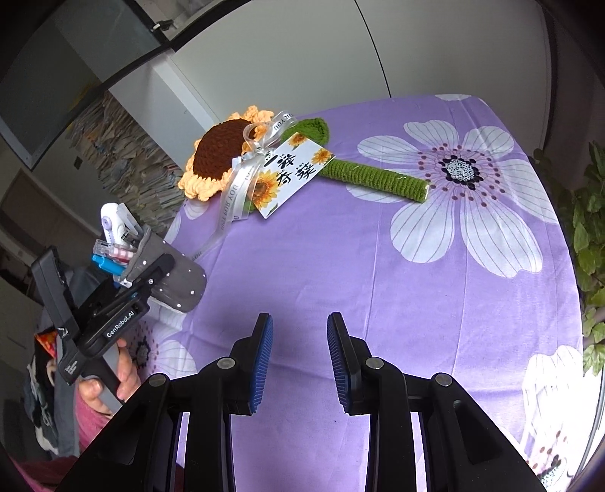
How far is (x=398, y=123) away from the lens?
278 millimetres

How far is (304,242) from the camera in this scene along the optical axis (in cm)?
24.2

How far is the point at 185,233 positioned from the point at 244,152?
17.1 cm

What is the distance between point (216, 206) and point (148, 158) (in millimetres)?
838

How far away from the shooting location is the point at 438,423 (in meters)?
0.048

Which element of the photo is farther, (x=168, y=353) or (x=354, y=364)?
(x=168, y=353)

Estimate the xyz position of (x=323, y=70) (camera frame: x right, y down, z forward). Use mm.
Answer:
(58, -478, 450)

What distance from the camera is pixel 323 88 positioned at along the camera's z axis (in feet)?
1.633

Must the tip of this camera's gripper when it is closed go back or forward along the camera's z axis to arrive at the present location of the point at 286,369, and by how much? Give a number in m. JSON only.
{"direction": "forward", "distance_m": 0.052}

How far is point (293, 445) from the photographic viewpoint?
0.471 feet

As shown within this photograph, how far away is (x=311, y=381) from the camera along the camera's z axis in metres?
0.168

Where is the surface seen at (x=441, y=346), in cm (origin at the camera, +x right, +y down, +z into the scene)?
(10.2, 6.4, 13.9)

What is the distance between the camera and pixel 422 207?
202 mm

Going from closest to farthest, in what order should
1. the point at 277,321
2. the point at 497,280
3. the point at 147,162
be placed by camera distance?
the point at 497,280 → the point at 277,321 → the point at 147,162

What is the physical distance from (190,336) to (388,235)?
0.242m

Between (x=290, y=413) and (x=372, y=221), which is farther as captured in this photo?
(x=372, y=221)

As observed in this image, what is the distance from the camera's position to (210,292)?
264mm

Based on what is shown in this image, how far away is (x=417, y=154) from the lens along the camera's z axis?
0.759ft

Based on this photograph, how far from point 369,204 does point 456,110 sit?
24.2 cm

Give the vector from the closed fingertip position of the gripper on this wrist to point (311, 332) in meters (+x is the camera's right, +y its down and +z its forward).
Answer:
(0.008, 0.025, 0.060)

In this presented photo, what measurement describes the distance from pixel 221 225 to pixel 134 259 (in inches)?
5.21

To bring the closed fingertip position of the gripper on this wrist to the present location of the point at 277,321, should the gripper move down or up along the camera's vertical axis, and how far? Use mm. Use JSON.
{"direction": "down", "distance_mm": 21}

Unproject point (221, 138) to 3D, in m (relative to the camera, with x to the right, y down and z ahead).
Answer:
(-0.126, -0.191, 0.319)

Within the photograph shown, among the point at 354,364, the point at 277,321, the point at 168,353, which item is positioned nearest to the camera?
the point at 354,364

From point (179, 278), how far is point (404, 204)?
0.829ft

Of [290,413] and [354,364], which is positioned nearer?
[354,364]

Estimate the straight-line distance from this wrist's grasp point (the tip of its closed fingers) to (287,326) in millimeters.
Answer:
77
